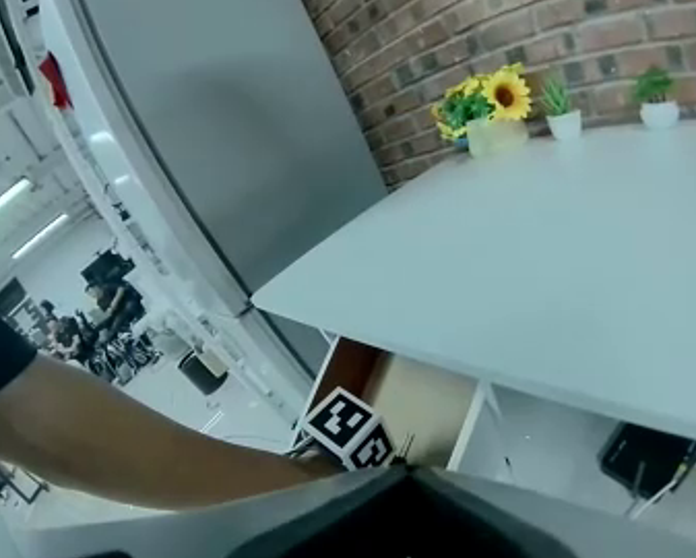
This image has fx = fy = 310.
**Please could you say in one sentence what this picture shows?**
An arm reaches toward an open drawer under a pale table that has potted plants on it and a brick wall behind it.

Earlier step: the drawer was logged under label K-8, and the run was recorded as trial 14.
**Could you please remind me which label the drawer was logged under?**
The drawer was logged under label K-8.

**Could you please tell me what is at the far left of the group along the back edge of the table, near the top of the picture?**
A pot of yellow sunflowers

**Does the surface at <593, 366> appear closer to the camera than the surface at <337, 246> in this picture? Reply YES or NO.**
YES

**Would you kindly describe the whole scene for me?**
A pale table stands against a brick wall, with a pot of yellow flowers and two small potted green plants along its back edge. Below the tabletop is an open drawer, and an arm reaches toward it beside a cube with black-and-white markers. A large grey panel stands to the left, and a bright room with people can be seen in the background.

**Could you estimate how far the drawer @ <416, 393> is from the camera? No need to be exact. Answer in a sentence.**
The range from the camera to the drawer @ <416, 393> is 463 mm.

